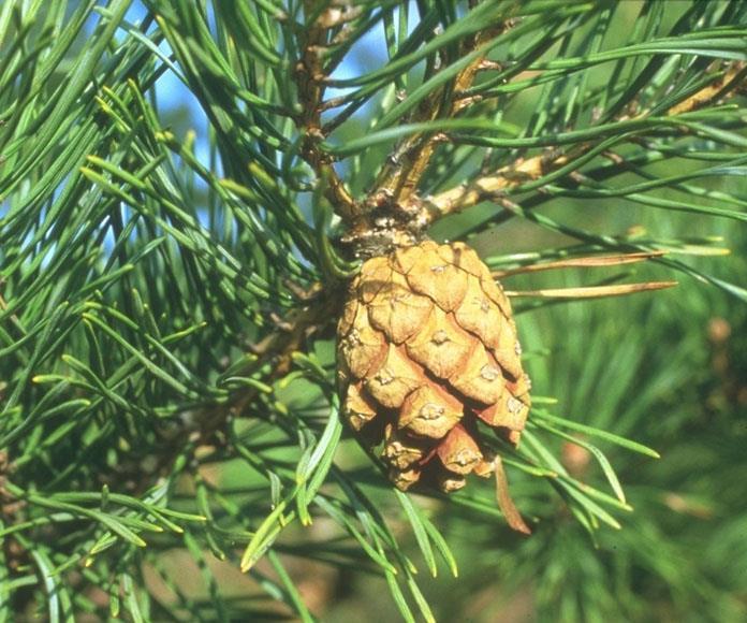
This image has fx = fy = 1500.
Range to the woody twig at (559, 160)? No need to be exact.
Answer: 11 inches
